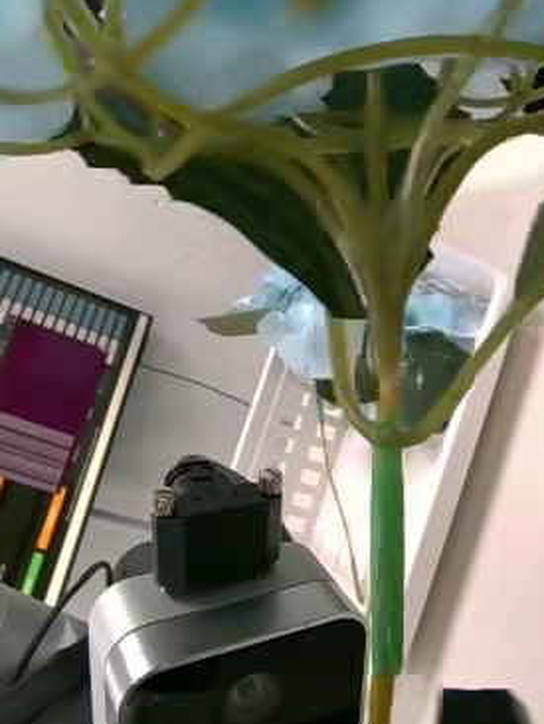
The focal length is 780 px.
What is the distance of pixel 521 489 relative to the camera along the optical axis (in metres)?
0.551

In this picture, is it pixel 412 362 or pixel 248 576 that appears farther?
pixel 412 362

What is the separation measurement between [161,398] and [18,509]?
1.756 feet

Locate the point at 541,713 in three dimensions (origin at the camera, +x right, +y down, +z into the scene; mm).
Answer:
(163, 212, 469)

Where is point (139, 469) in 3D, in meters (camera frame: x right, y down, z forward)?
(-0.380, 0.309, 2.276)

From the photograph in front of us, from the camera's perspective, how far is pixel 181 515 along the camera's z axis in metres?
0.126

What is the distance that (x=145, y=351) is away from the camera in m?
2.211

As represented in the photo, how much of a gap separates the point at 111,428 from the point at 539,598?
167.4 centimetres

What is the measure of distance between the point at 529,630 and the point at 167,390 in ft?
6.050

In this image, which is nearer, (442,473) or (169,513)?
(169,513)

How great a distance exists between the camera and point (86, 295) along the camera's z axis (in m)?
2.164

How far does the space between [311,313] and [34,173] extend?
168.7 cm

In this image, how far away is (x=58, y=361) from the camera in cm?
207.2

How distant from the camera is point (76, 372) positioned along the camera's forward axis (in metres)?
2.079

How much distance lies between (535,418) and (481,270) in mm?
120

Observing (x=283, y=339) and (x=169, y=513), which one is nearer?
(x=169, y=513)

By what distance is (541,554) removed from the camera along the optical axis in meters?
0.511

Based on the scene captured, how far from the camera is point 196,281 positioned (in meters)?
2.290

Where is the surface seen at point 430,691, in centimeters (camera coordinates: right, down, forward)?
(11.6, 24.1, 57.4)

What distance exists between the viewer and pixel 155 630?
12.2 centimetres

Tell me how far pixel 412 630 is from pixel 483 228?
36.4cm
